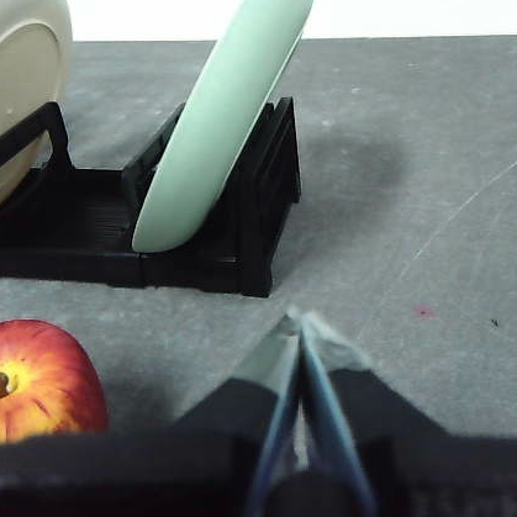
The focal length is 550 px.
Q1. is the plate near [247, 61] on the gripper's right side
Answer yes or no.
A1. no

Q2. the 3d offset from hand to the apple in hand frame
In centimeters, please.
A2. left by 10.7cm / down by 5.9cm / forward by 5.7cm

Q3. What is the depth gap between the gripper fingertips and the plate near [247, 61], along the approach direction only? In centimeters, please.
A3. 13.3cm

Q4. Report the plate near [247, 61]'s offset above or below the gripper's aim line in the gripper's frame. In centimeters, please.
A4. up by 4.9cm

